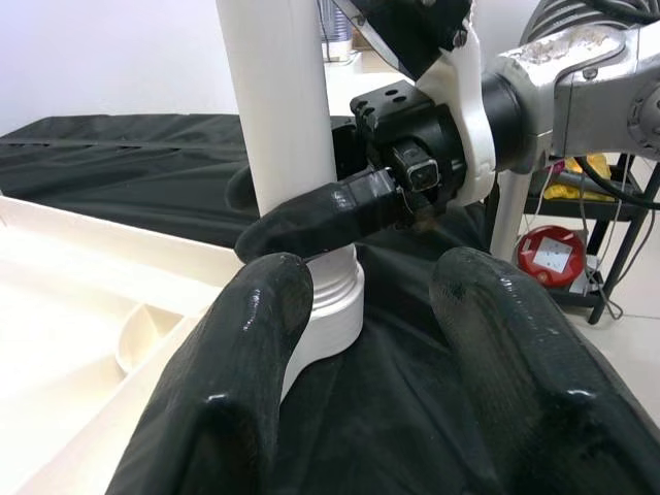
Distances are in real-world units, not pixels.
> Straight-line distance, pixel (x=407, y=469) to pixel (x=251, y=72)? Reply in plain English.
distance from pixel (x=407, y=469) to pixel (x=251, y=72) is roughly 165 millimeters
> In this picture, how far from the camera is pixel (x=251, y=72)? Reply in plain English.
The distance between the lens and pixel (x=251, y=72) is 164 millimeters.
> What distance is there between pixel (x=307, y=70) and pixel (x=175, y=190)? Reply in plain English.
The direct distance between pixel (x=307, y=70) and pixel (x=175, y=190) works out to 251 millimeters.
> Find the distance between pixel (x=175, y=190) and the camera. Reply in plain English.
Relative to the camera, pixel (x=175, y=190) sits at a depth of 375 millimeters.
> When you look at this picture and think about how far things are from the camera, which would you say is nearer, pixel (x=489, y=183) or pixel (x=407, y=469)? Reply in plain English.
Between pixel (x=489, y=183) and pixel (x=407, y=469), the one that comes first in depth is pixel (x=407, y=469).
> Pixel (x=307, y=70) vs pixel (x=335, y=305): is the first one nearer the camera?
yep
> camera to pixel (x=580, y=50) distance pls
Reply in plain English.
Pixel (x=580, y=50) is at a depth of 186 millimeters.
